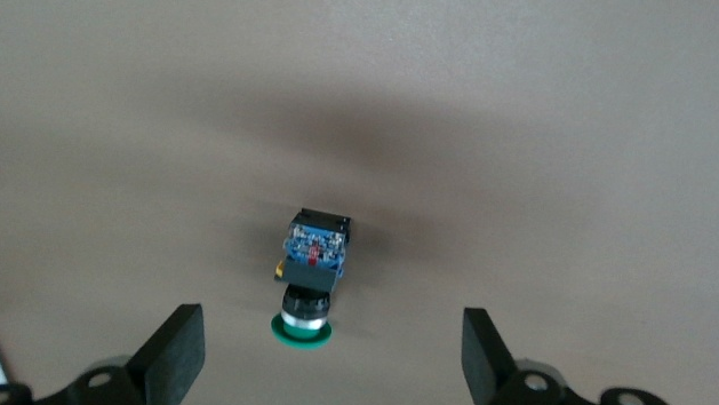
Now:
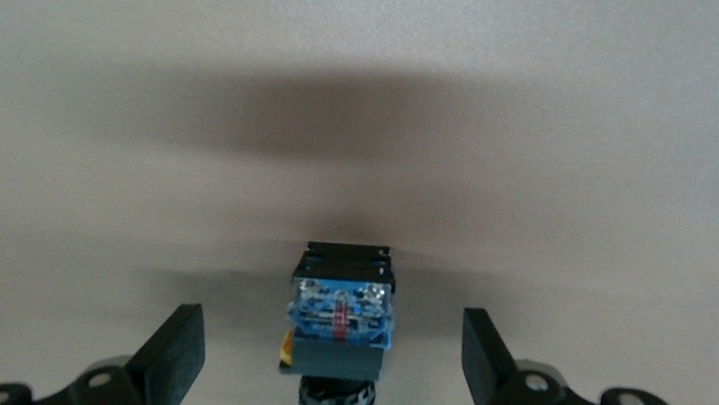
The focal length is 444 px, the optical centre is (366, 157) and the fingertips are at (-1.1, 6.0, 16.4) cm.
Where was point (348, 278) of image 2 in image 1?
[322, 228]
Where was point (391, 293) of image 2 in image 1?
[345, 241]
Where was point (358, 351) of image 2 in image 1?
[321, 273]
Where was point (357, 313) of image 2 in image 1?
[324, 249]
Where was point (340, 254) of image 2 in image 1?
[319, 216]
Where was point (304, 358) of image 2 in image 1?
[290, 274]
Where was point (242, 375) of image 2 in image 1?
[248, 288]
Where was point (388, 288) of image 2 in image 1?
[343, 238]
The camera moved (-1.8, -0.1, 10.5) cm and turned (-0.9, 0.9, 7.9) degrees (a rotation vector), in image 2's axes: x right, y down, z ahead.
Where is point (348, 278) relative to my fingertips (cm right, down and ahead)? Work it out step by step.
In image 1: (322, 228)
Lens distortion: small
Without the rotation = (322, 228) rotated by (0.9, -0.9, -7.9) degrees = (325, 227)
Parallax in y = 227 - 278 = -51 px
Pixels from centre = 227 - 157 = 70 px
Depth = (focal length · move down - pixels from centre · move ahead) / parallax = (444 · (-0.1) - 70 · 10.5) / (-51) = (-44.4 - 735) / (-51) = -779.4 / (-51) = 15.3 cm
Right of the camera = (x - centre x) · depth / focal length = (348 - 366) · 15.3 / 444 = -0.6 cm
Down from the camera = (y - centre y) · depth / focal length = (278 - 157) · 15.3 / 444 = 4.2 cm
From the fingertips = (right, down, depth) - fingertips = (-0.6, 4.2, 15.3) - (-1.1, 6.0, 16.4) = (0.5, -1.8, -1.1) cm
Is that point where the fingertips would close? no
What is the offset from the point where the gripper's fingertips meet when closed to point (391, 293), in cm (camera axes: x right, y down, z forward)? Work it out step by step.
In image 1: (345, 241)
Lens distortion: small
Without the rotation = (345, 241) rotated by (0.9, -0.9, -7.9) degrees = (349, 236)
Parallax in y = 236 - 293 = -57 px
Pixels from centre = 236 - 157 = 79 px
Depth = (focal length · move down - pixels from centre · move ahead) / parallax = (444 · (-0.1) - 79 · 10.5) / (-57) = (-44.4 - 829.5) / (-57) = -873.9 / (-57) = 15.3 cm
Right of the camera = (x - centre x) · depth / focal length = (391 - 366) · 15.3 / 444 = 0.9 cm
Down from the camera = (y - centre y) · depth / focal length = (293 - 157) · 15.3 / 444 = 4.7 cm
From the fingertips = (right, down, depth) - fingertips = (0.9, 4.7, 15.3) - (-1.1, 6.0, 16.4) = (2.0, -1.3, -1.1) cm
Is that point where the fingertips would close? maybe
